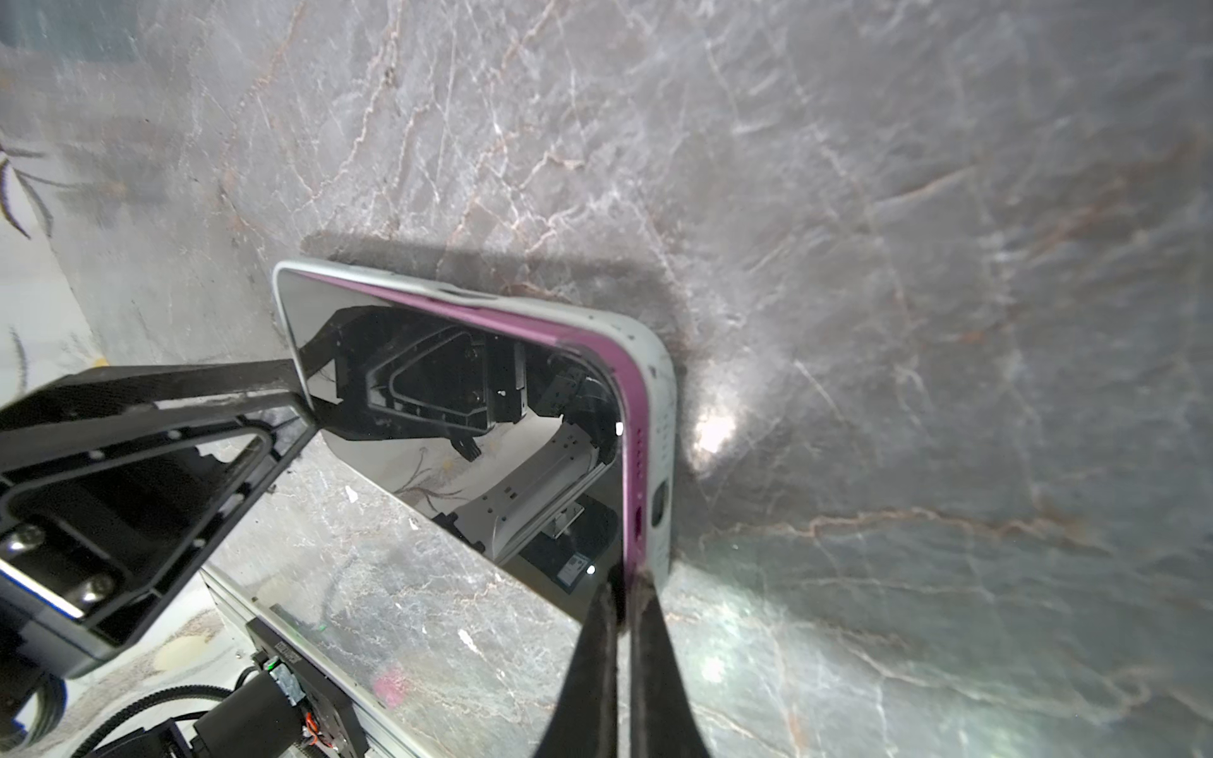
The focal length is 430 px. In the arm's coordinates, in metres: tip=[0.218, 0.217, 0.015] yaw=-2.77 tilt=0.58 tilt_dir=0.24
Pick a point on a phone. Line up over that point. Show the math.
Phone: pixel (499, 406)
Going straight down, the gripper lands at: (651, 559)
Error right in the image ≈ -0.047 m
Error up in the image ≈ 0.028 m
Image right, in the arm's axes = (cos(yaw), sin(yaw)) = (cos(-2.77), sin(-2.77)) = (-0.932, -0.363)
Image up, in the arm's axes = (-sin(yaw), cos(yaw)) = (0.363, -0.932)
Move = error right × image right + error up × image up = -0.047 × (-0.932, -0.363) + 0.028 × (0.363, -0.932) = (0.054, -0.009) m
Target = tip + move = (0.218, 0.217) + (0.054, -0.009) = (0.272, 0.208) m
Length of the move = √(0.054² + (-0.009)²) = 0.055 m
Lined up before moving (within 0.02 m)? 0.055 ≥ 0.02, so no
